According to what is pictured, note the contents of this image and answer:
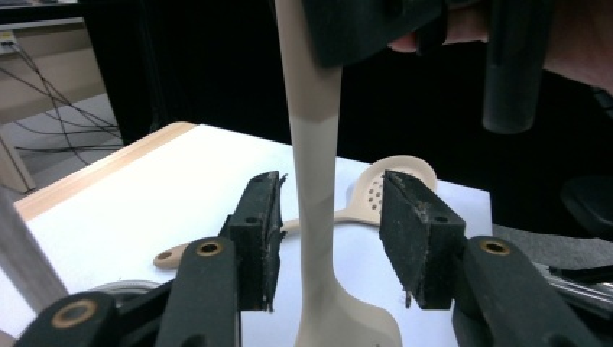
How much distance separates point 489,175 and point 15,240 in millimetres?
1151

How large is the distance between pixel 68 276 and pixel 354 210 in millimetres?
315

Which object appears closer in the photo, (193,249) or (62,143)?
(193,249)

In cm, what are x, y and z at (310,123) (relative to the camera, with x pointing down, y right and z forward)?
(-1.5, 0.1, 9.1)

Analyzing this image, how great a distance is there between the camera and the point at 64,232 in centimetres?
36.3

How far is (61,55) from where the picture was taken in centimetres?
140.4

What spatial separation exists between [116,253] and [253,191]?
321 millimetres

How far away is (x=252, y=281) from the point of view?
7.8 cm

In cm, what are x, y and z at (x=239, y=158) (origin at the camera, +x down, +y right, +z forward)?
(-2.6, -11.1, 52.3)

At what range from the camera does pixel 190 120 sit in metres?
1.526

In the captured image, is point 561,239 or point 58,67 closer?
point 561,239

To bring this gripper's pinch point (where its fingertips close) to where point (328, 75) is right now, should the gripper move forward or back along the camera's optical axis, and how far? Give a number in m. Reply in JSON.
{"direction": "back", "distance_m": 0.030}

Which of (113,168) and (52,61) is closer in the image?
(113,168)

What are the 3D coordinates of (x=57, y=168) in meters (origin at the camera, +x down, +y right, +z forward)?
(-0.029, -1.301, 1.626)

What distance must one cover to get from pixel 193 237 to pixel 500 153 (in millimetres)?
977

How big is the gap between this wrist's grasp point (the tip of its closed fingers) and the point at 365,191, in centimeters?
30.7

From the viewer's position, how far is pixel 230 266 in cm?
6.4

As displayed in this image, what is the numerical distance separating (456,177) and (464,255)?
1122mm

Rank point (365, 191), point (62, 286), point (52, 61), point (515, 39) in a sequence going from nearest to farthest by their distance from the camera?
point (515, 39) < point (62, 286) < point (365, 191) < point (52, 61)

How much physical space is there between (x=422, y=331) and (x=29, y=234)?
295 mm

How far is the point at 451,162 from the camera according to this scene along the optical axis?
1067mm

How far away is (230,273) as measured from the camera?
0.204 ft

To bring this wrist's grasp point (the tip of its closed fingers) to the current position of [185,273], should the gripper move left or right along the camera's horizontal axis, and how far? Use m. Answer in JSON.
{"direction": "left", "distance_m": 0.033}

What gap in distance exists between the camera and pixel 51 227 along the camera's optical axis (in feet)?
1.207

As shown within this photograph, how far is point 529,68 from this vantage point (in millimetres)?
139

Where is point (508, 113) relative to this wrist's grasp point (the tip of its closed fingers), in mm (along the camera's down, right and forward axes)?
(-37, 89, 38)

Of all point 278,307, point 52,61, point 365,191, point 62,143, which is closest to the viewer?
point 278,307
